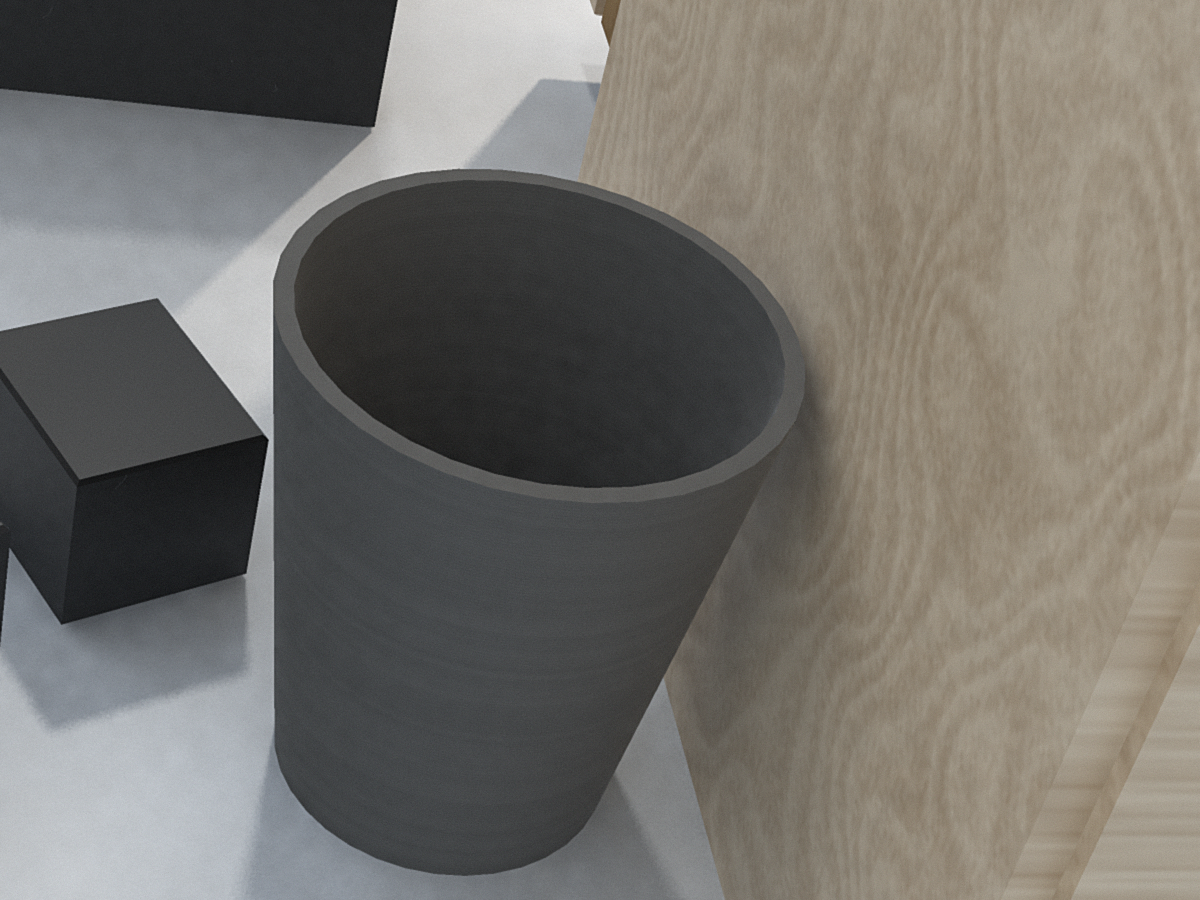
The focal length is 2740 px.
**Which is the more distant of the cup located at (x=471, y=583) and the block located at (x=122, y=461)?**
the block

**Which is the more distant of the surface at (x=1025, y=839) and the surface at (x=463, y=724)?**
the surface at (x=463, y=724)

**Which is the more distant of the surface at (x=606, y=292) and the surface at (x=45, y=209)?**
the surface at (x=45, y=209)

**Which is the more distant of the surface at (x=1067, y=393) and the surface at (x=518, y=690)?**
the surface at (x=518, y=690)

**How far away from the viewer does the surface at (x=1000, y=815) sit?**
about 13.0 inches

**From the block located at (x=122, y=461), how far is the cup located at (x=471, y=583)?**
about 3.4 inches

